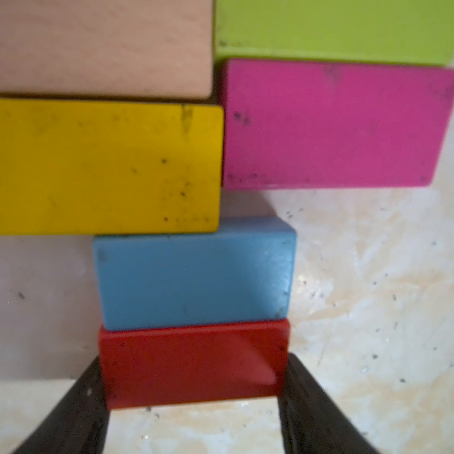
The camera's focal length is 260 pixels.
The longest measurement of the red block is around 6.0 cm.
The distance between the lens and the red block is 8.3 cm.
